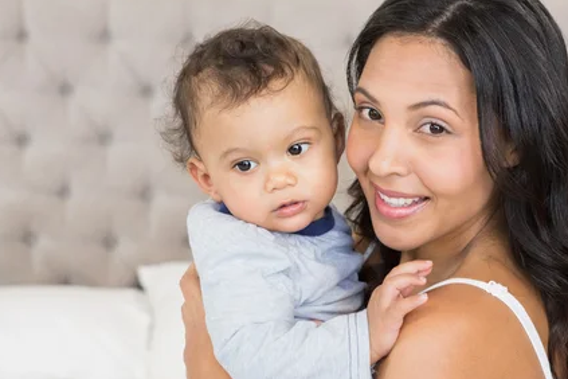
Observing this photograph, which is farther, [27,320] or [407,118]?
[27,320]

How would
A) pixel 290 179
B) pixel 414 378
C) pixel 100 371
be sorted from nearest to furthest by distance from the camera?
pixel 414 378, pixel 290 179, pixel 100 371

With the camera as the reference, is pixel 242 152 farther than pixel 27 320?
No

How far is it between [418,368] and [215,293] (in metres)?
0.32

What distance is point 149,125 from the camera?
3016 mm

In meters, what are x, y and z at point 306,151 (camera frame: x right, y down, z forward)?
(0.03, -0.06, 1.38)

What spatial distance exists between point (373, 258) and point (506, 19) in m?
0.52

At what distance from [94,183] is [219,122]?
176 cm

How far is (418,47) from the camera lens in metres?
1.32

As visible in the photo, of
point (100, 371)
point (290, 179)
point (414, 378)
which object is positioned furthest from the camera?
point (100, 371)

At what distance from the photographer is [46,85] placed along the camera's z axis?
301 cm

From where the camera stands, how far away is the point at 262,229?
1.37 meters

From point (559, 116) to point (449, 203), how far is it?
195 mm

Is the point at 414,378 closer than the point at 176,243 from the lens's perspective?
Yes

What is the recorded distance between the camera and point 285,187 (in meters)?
1.35

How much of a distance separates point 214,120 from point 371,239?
458mm

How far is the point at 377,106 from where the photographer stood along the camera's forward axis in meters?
1.34

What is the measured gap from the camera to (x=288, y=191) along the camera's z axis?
1.35m

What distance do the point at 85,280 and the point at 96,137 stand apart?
47cm

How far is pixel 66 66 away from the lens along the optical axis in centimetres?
300

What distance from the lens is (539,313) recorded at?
132 centimetres

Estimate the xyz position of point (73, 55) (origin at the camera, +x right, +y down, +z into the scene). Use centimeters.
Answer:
(-68, -43, 300)

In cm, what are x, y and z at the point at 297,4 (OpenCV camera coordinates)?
(4, -59, 300)
